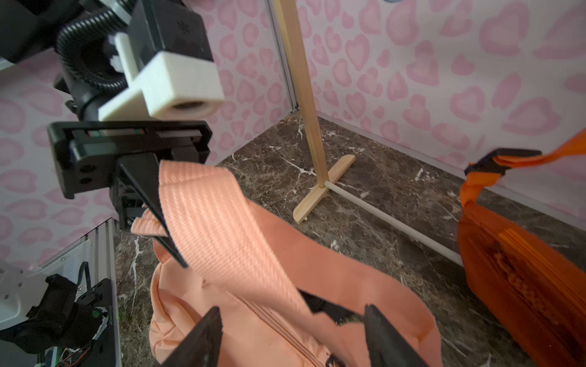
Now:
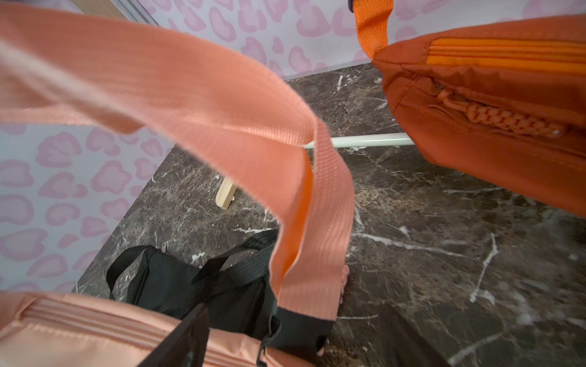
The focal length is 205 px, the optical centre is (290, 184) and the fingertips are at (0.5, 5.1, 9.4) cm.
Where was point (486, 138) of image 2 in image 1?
[513, 298]
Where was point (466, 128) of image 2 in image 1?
[504, 283]
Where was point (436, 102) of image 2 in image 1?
[491, 255]
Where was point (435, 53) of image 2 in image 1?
[506, 234]
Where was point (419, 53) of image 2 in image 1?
[496, 227]
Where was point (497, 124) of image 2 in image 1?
[524, 294]
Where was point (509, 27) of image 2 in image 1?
[556, 258]
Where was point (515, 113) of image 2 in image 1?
[538, 297]
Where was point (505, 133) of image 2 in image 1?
[526, 302]
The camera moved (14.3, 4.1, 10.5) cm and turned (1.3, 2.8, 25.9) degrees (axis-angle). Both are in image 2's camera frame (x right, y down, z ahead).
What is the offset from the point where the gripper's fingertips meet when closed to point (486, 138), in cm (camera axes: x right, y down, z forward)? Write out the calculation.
Match in image 1: (513, 298)
Lens distortion: small, but non-square pixels can throw off triangulation
Depth by eye ~ 16.7 cm
Right of the camera ~ 16.0 cm
Down from the camera ~ -3.5 cm
Offset = (right, down, depth) - fingertips = (16.0, -3.5, 16.7) - (0.5, 5.1, 9.4) = (15.5, -8.6, 7.3) cm
Would the fingertips close on that exact spot? no
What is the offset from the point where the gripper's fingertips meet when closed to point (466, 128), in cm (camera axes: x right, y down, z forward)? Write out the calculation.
Match in image 1: (504, 283)
Lens distortion: small, but non-square pixels can throw off triangulation
Depth by eye ~ 17.6 cm
Right of the camera ~ 15.1 cm
Down from the camera ~ -4.5 cm
Offset = (right, down, depth) - fingertips = (15.1, -4.5, 17.6) - (0.5, 5.1, 9.4) = (14.6, -9.6, 8.2) cm
Would the fingertips close on that exact spot? no
